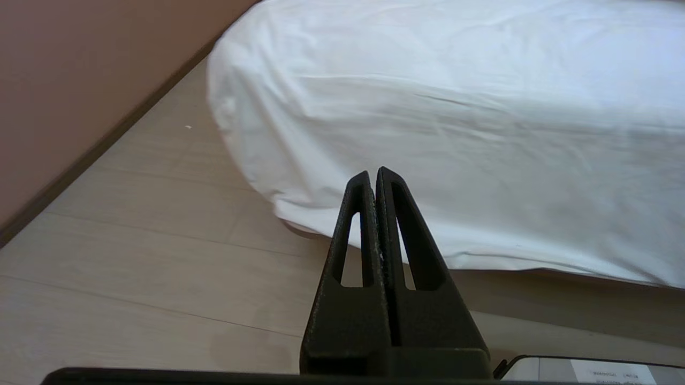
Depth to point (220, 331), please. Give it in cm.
Roughly 74.7 cm from the viewpoint.
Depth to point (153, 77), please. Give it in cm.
Roughly 133.0 cm from the viewpoint.
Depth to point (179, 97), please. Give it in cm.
Roughly 135.0 cm from the viewpoint.
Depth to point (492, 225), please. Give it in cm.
Roughly 50.4 cm from the viewpoint.
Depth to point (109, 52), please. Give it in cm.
Roughly 112.9 cm from the viewpoint.
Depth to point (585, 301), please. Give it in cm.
Roughly 78.3 cm from the viewpoint.
